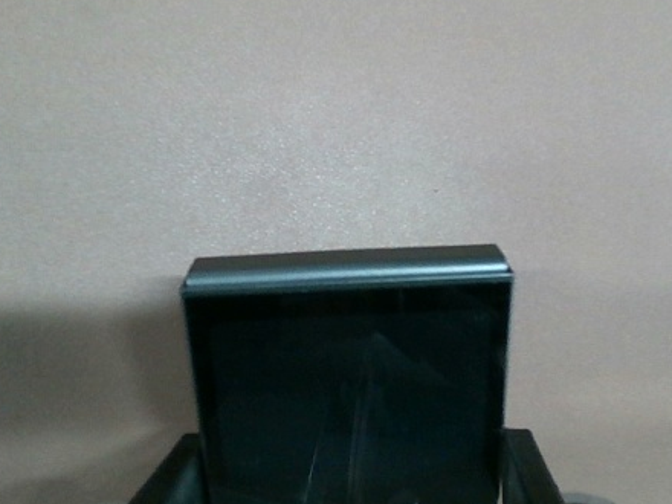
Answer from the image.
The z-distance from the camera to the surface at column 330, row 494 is fifteen centimetres.
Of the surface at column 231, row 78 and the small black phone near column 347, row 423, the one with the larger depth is the surface at column 231, row 78.
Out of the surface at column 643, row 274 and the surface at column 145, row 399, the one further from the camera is the surface at column 643, row 274.
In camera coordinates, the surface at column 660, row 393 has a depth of twenty-one centimetres.
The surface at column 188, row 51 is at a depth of seventeen centimetres.
